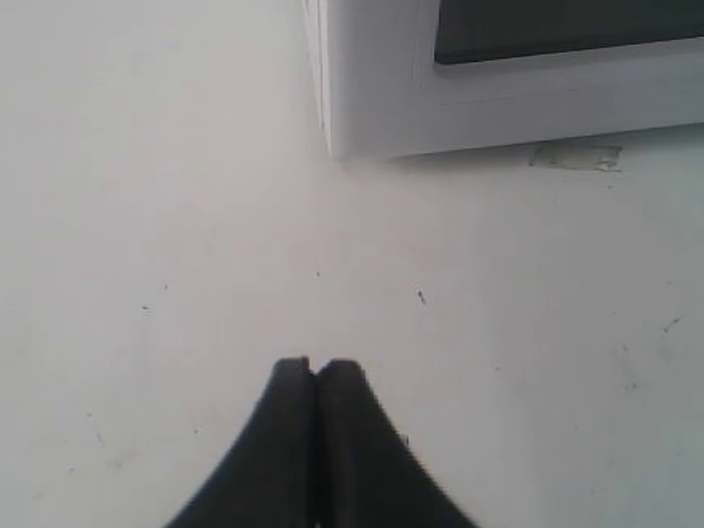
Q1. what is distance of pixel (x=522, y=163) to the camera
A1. About 470 mm.

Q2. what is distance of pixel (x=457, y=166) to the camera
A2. About 467 mm.

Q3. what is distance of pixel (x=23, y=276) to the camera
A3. About 416 mm.

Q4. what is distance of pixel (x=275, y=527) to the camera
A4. About 75 mm.

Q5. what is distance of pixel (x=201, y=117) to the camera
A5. About 486 mm.

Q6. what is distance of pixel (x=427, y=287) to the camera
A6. About 418 mm.

